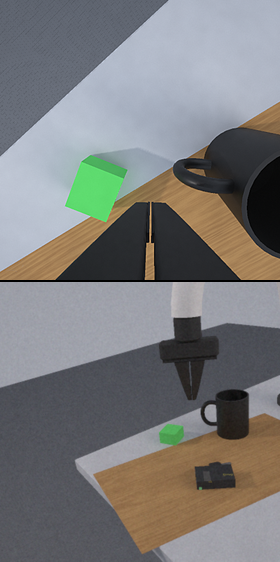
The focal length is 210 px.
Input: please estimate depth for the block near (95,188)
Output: 19.6cm
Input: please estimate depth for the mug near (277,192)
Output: 18.8cm
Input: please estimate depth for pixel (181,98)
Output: 20.7cm
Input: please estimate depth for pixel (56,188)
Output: 22.9cm
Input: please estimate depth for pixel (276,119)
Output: 20.4cm
